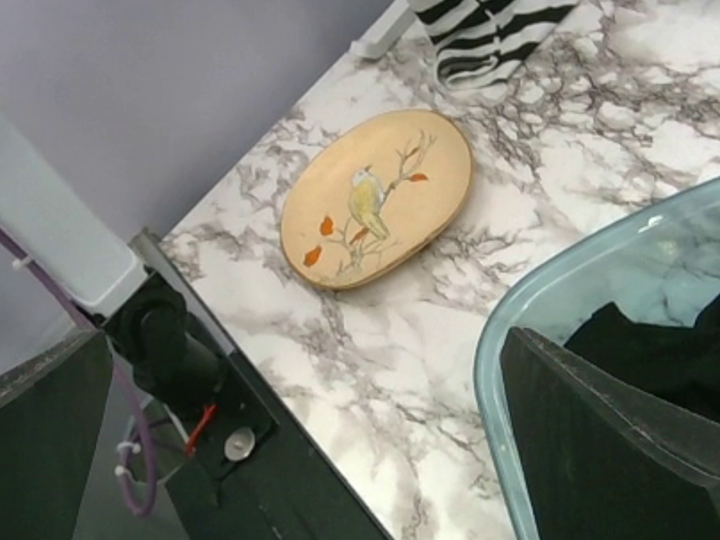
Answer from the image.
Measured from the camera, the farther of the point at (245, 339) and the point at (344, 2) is the point at (344, 2).
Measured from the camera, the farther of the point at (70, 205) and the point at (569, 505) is the point at (70, 205).
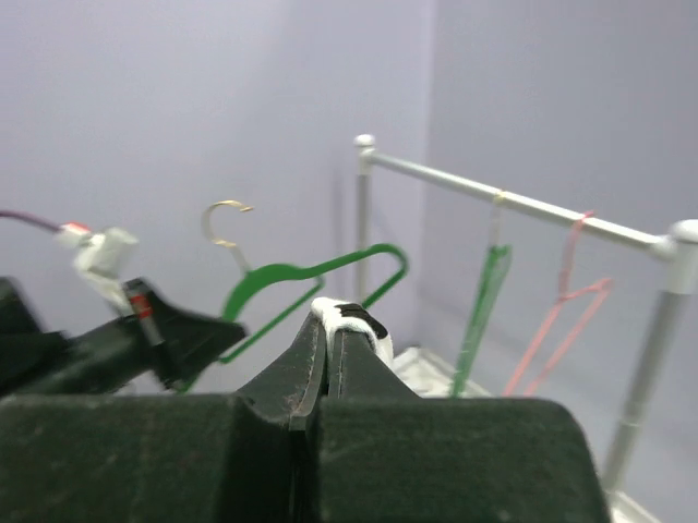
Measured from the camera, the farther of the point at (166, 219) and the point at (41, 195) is the point at (166, 219).
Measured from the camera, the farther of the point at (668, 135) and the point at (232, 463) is the point at (668, 135).
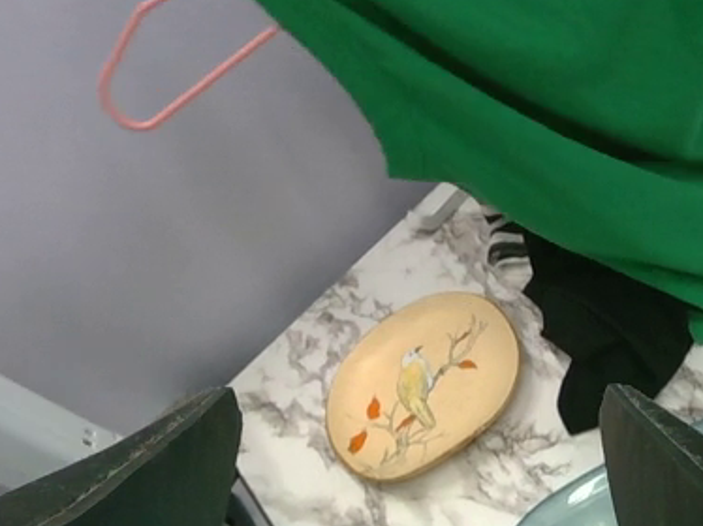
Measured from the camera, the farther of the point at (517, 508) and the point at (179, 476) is the point at (517, 508).
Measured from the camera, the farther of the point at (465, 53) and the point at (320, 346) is the point at (320, 346).
